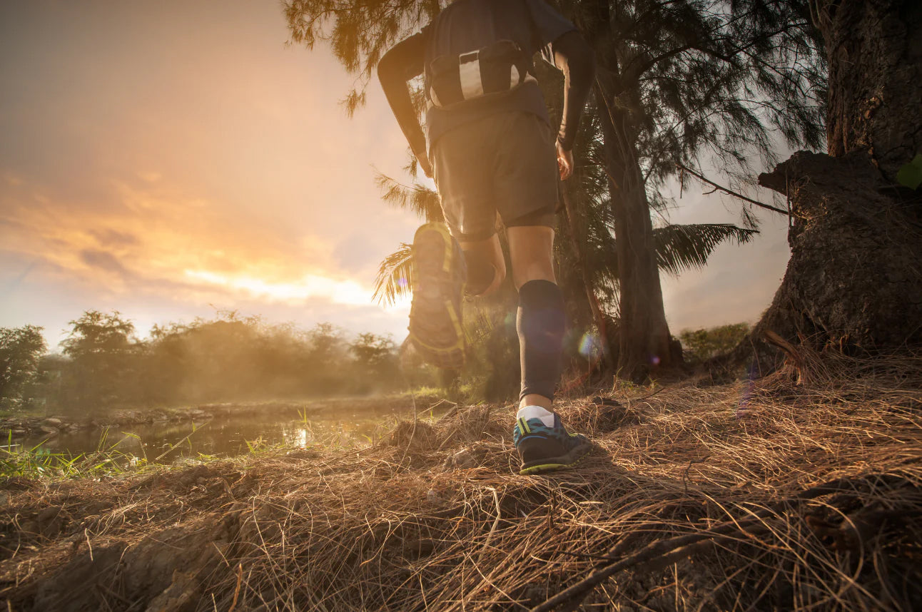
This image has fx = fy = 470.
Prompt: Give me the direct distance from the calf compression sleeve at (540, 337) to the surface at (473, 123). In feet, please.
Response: 2.1 ft

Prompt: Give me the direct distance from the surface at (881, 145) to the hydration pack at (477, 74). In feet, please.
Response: 4.0 ft

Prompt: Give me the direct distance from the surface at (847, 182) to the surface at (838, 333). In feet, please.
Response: 1.6 ft

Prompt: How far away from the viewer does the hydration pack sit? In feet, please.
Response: 4.2 ft

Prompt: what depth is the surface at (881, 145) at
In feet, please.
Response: 4.6 ft

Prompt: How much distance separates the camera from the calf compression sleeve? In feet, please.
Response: 4.0 ft

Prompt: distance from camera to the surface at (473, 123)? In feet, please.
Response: 4.4 ft

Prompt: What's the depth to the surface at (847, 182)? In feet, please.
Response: 4.6 ft

